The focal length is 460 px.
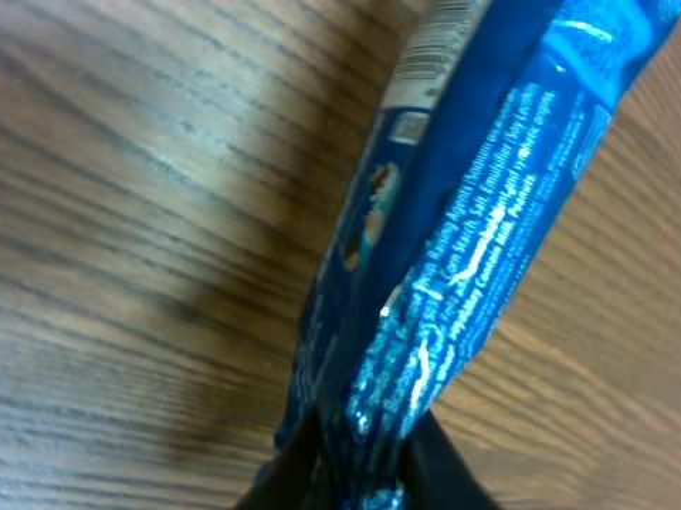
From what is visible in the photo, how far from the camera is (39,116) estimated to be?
10.7 centimetres

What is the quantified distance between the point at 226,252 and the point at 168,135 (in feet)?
0.113

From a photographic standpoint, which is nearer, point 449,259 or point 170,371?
point 449,259

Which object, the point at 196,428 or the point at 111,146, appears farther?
the point at 196,428

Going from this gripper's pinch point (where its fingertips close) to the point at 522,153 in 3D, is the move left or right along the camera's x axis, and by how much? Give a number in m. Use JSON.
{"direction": "right", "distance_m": 0.023}

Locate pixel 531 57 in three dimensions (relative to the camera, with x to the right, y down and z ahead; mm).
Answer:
(30, -31, 70)

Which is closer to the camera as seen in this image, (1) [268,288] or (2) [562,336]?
(1) [268,288]

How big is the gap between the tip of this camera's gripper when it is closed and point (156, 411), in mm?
68

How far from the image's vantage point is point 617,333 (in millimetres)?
237

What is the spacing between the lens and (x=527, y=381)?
20.6cm

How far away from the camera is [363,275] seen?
0.078 metres

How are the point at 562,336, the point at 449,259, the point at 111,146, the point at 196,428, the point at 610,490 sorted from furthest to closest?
the point at 610,490 → the point at 562,336 → the point at 196,428 → the point at 111,146 → the point at 449,259

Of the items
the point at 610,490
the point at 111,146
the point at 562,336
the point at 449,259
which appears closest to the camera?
the point at 449,259

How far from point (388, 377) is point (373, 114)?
99 mm

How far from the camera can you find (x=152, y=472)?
13.4 centimetres

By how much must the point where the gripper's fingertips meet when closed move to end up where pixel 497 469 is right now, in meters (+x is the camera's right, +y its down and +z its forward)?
(0.067, 0.065, 0.113)

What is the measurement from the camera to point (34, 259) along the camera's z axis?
0.112m

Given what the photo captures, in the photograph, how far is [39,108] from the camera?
0.107 metres

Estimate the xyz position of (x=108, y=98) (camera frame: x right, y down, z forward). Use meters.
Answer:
(-0.055, -0.037, 0.112)

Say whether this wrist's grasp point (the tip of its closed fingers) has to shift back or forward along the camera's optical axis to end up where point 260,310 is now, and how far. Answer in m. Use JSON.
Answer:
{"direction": "forward", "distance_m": 0.045}

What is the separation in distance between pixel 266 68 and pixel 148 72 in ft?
0.099

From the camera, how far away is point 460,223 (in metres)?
0.071

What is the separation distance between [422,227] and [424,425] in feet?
0.110

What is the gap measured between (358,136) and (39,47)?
8.3 centimetres

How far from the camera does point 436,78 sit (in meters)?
0.081

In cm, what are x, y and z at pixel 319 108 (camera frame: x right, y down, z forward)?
(-0.6, -4.4, 13.7)

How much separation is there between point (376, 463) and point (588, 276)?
18.5cm
